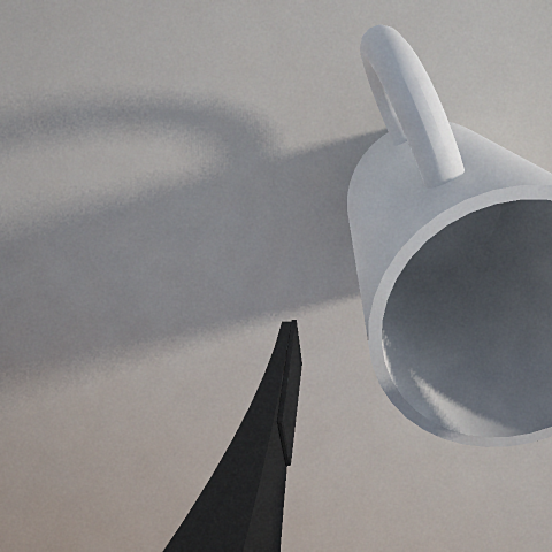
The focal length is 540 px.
| the mug near (485, 273) side relative to gripper (left/right) | right |
| forward gap from the fingertips along the gripper's axis to the mug near (485, 273) (mm) | 74 |
| pixel (104, 56) left/right of gripper | left |
| sideways move to pixel (116, 329) (mm) | 126 left |
| L/R offset from the gripper to pixel (12, 228) (mm) | 159 left |
